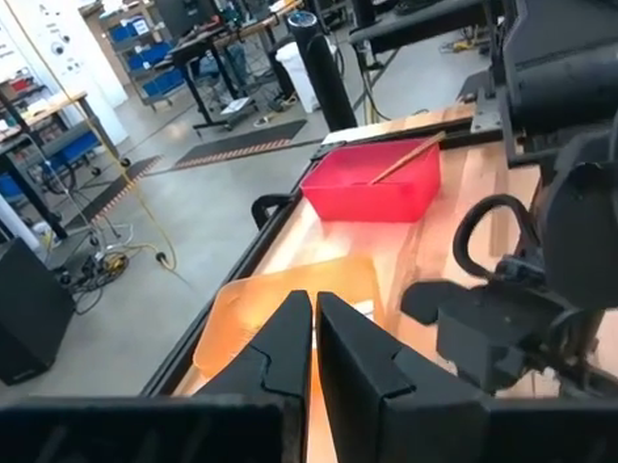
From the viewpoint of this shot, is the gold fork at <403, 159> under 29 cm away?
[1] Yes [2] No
2
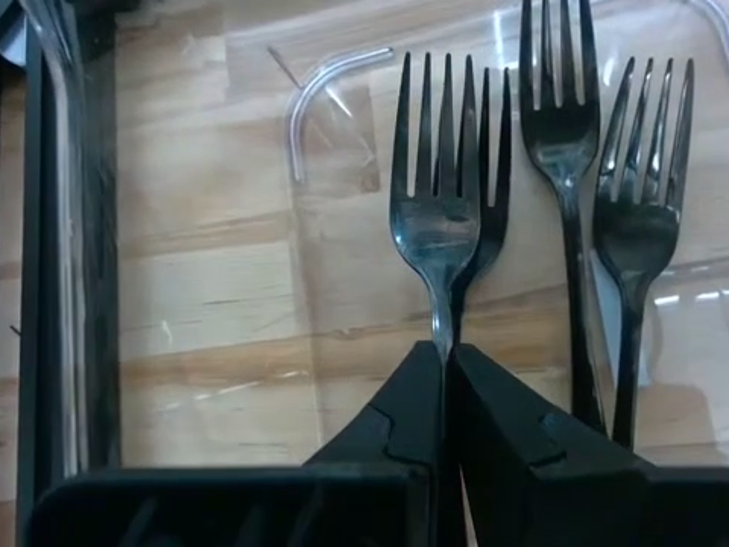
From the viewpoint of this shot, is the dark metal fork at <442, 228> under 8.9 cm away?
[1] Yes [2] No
2
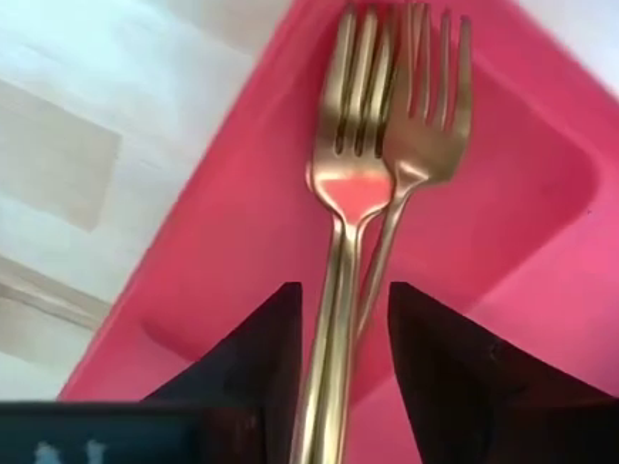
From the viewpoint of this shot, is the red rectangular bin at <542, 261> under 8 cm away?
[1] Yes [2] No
2
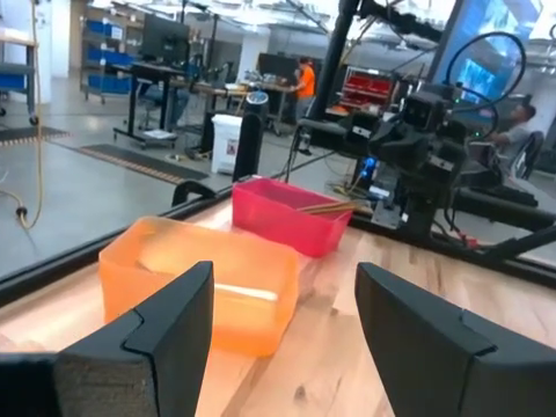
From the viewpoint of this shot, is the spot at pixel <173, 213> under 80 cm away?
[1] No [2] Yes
2
